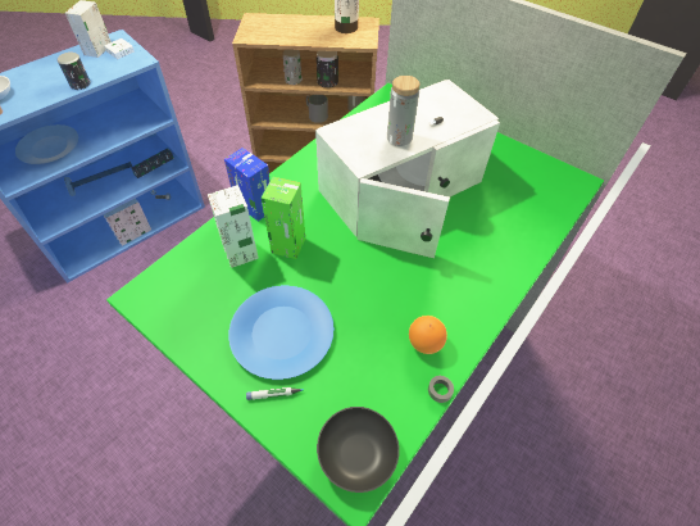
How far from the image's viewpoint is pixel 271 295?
1.121m

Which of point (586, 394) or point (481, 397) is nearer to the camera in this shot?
point (481, 397)

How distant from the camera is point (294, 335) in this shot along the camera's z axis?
42.20 inches

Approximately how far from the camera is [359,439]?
37.19 inches

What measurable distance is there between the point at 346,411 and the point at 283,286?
331 millimetres

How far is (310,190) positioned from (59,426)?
54.21 inches

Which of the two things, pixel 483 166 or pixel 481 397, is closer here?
pixel 481 397

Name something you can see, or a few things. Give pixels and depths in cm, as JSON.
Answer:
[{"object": "marker", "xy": [272, 393], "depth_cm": 98.3}, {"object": "box", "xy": [233, 225], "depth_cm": 107.1}, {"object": "jar", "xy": [403, 110], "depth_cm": 105.8}, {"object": "bowl", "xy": [358, 449], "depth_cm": 93.3}]

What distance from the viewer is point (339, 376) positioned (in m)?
1.023

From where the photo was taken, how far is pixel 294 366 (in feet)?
3.351

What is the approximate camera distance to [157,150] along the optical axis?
7.637ft

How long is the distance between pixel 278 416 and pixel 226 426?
38.75 inches

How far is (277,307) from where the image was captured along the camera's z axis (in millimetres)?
1113

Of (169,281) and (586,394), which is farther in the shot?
(586,394)

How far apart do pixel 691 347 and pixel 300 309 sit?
1835 millimetres

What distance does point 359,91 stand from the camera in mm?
1867

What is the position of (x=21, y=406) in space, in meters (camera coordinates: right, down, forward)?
(-1.280, 0.556, 1.871)

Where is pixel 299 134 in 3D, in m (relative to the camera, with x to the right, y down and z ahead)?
(-0.241, -0.608, 2.273)
